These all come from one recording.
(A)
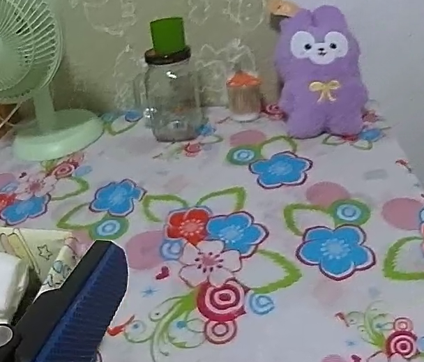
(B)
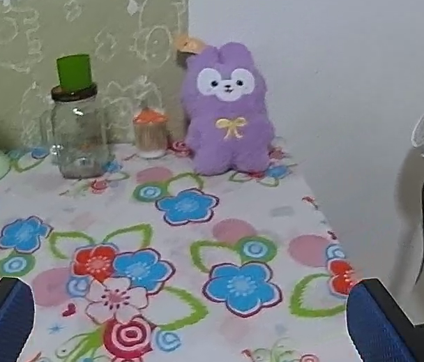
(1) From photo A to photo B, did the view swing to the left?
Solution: no
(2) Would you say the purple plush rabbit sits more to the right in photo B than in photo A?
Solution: no
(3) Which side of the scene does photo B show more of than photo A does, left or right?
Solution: right
